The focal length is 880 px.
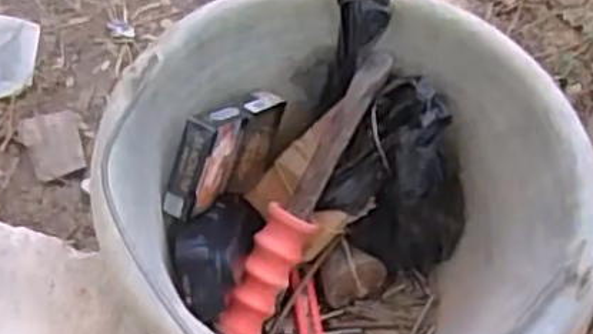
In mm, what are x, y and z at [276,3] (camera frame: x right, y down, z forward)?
(-12, -95, 518)

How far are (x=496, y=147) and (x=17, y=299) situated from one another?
290 mm

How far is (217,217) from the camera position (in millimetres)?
533

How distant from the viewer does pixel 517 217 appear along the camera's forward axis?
1.707ft

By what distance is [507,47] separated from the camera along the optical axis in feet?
1.666

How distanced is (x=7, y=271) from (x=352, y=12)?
24.2 cm

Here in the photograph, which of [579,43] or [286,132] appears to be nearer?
[286,132]

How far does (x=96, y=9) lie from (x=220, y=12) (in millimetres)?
228

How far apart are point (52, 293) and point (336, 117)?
200 mm

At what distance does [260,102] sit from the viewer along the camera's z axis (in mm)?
543

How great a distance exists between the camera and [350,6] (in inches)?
19.82

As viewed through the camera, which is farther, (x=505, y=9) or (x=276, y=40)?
(x=505, y=9)

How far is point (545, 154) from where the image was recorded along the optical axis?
1.635 ft

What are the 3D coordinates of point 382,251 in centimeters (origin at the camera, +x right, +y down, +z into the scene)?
(5.5, 5.5, 58.2)

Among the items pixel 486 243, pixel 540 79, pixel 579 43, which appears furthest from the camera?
pixel 579 43

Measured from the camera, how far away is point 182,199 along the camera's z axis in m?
0.512

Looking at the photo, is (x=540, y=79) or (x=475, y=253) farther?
(x=475, y=253)

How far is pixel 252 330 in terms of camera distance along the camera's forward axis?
0.549 metres

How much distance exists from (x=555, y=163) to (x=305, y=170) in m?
0.146

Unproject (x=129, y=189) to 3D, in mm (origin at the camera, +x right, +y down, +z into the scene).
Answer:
(-87, 12, 453)

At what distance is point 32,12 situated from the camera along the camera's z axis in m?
0.683

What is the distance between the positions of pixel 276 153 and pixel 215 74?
0.261 feet

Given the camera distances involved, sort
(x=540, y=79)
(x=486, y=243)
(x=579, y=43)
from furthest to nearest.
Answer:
1. (x=579, y=43)
2. (x=486, y=243)
3. (x=540, y=79)
